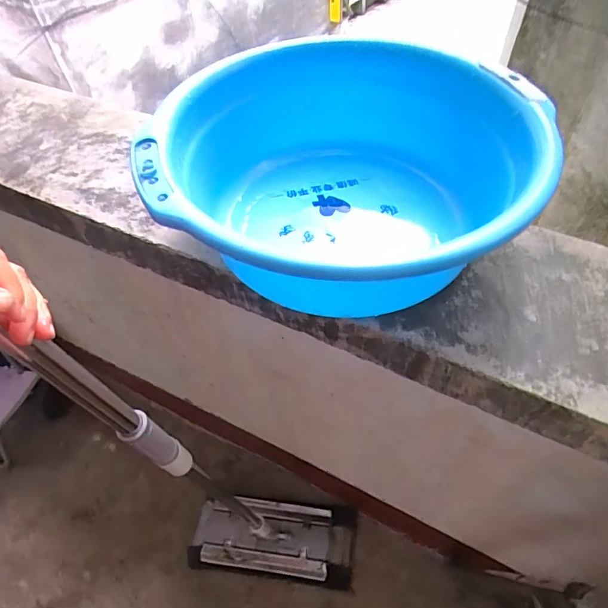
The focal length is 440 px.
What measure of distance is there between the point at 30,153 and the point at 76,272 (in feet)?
0.945

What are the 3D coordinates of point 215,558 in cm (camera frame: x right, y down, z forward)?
(-20.1, 57.8, 100.1)

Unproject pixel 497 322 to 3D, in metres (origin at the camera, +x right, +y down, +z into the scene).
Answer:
(0.165, 0.016, 0.375)

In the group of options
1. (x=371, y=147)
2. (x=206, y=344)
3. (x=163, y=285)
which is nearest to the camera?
(x=371, y=147)

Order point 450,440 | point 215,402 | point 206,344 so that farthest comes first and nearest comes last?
1. point 215,402
2. point 206,344
3. point 450,440

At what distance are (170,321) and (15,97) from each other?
392mm

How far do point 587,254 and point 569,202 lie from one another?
1.102 m

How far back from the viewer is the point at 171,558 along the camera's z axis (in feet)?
3.323

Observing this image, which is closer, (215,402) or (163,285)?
(163,285)

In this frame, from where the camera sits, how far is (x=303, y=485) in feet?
3.516

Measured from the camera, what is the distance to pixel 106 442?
1.176 metres

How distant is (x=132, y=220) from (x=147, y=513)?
2.835ft

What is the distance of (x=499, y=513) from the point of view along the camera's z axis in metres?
0.679

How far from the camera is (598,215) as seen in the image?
1313 mm

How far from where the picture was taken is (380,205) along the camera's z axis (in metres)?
0.464

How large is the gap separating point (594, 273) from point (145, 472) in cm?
106.9

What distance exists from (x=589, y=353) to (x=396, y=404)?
25.8 cm

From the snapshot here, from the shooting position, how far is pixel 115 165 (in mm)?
527

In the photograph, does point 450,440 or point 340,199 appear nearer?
point 340,199

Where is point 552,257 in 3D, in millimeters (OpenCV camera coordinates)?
(230, -43, 408)

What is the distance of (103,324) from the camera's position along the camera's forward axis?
919 mm

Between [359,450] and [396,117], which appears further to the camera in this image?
[359,450]

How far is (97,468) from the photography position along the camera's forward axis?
1118 millimetres
